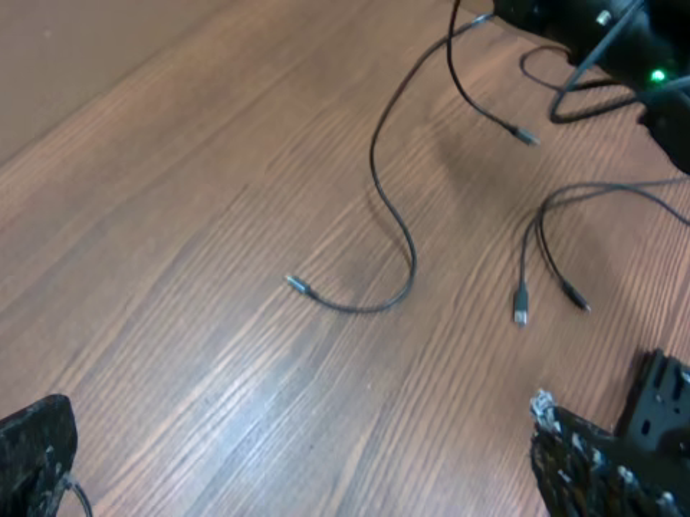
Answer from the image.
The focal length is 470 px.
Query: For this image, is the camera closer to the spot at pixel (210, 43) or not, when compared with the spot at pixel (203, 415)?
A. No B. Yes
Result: A
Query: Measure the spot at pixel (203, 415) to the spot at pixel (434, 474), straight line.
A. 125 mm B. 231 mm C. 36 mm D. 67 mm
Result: B
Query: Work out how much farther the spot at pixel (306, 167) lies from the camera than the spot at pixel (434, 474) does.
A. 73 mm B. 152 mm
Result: B
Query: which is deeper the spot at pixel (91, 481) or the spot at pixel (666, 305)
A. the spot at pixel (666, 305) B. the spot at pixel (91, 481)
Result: A
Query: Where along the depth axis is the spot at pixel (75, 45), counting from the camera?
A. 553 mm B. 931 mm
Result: A
